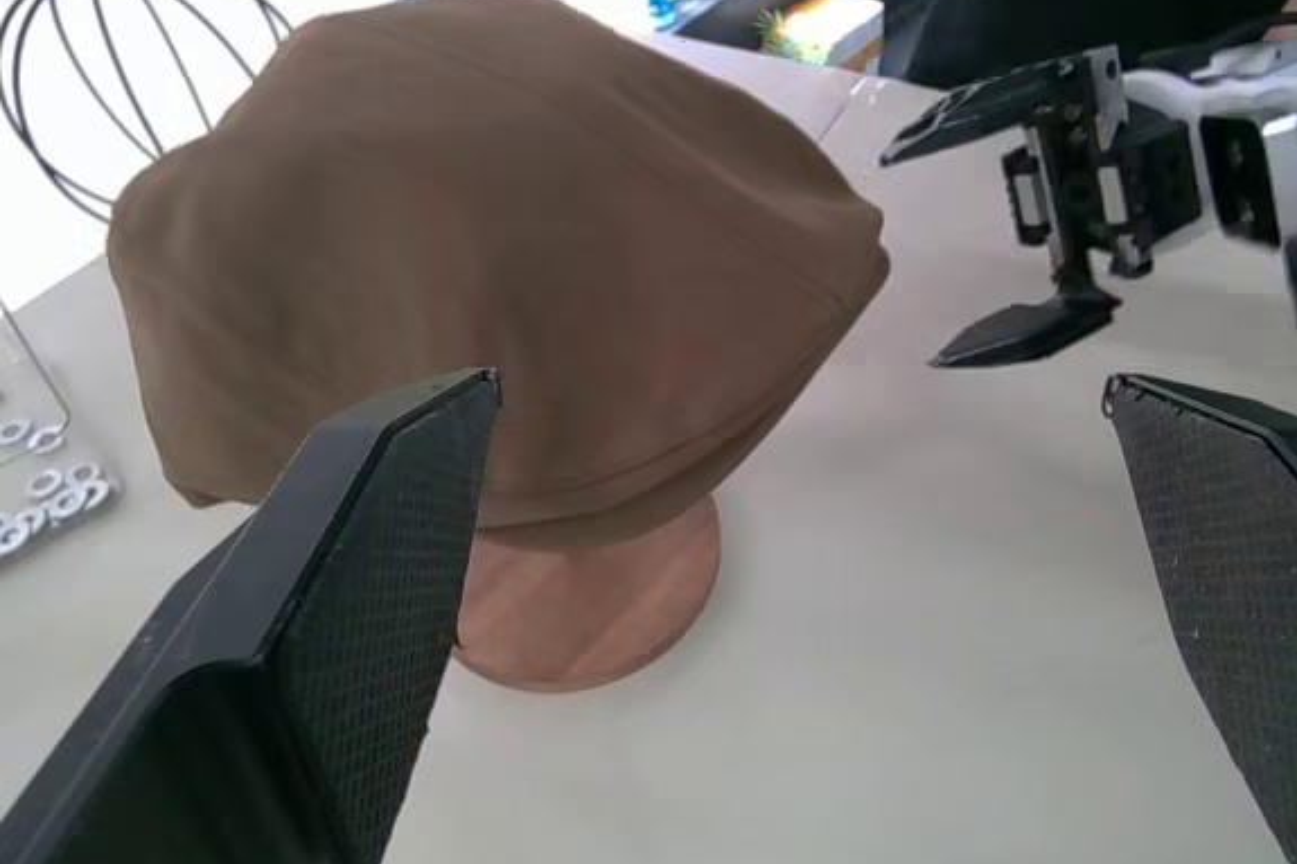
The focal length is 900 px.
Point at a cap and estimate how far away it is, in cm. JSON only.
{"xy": [488, 237], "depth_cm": 23.9}
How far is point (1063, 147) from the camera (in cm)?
31.2
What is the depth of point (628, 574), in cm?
40.2
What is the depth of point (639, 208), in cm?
25.4
